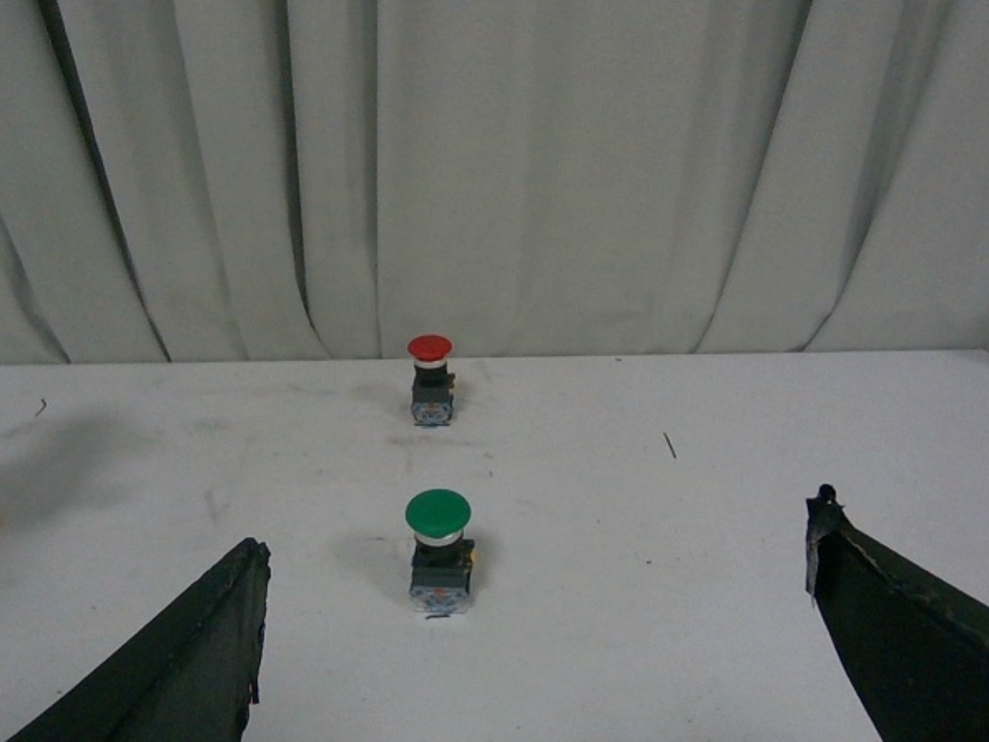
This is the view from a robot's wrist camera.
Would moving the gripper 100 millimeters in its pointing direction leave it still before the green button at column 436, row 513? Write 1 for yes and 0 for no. 1
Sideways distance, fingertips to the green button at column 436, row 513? Best guess: 2.1 centimeters left.
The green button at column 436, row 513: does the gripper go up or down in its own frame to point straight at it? The gripper should go down.
